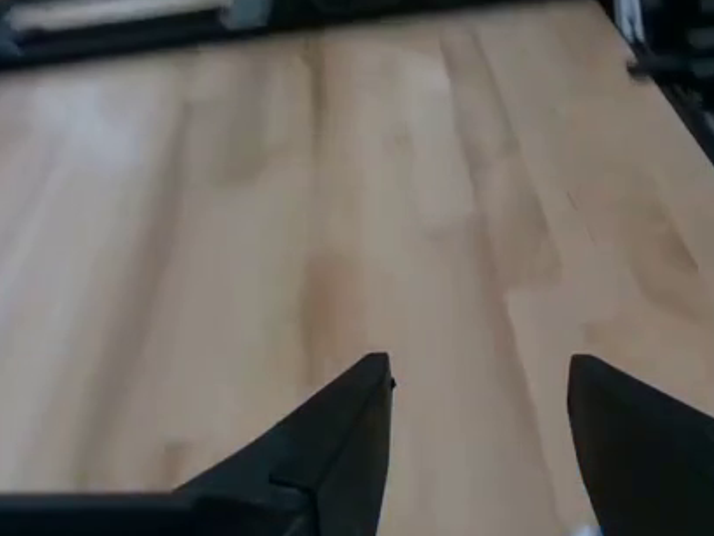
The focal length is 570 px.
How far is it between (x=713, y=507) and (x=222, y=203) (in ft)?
1.58

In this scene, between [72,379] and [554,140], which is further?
[554,140]

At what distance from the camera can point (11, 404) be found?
403 mm

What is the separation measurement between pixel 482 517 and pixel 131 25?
723mm

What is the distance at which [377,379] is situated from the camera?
92mm

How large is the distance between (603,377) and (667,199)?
0.39 meters

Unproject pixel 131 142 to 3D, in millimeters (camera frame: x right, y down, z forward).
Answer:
(-218, -123, 597)

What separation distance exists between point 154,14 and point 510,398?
0.69m

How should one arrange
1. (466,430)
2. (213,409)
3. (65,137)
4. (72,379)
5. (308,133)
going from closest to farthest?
(466,430) < (213,409) < (72,379) < (308,133) < (65,137)

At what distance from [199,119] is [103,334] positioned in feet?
0.87

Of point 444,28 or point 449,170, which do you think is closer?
point 449,170

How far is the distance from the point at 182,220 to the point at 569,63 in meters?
0.41

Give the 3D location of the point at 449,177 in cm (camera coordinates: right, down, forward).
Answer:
(8.0, -7.7, 47.6)

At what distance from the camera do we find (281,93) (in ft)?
2.01

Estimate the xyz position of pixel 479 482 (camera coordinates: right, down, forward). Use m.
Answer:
(0.067, 0.118, 0.301)

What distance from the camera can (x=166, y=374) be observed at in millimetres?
395

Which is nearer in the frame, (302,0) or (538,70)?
(538,70)

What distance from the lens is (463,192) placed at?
0.46m

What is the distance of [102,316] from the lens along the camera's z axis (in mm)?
443

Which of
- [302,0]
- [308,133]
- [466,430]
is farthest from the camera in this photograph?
[302,0]

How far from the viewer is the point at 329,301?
410 millimetres

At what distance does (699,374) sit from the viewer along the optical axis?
0.31 meters

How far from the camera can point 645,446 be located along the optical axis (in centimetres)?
7.1
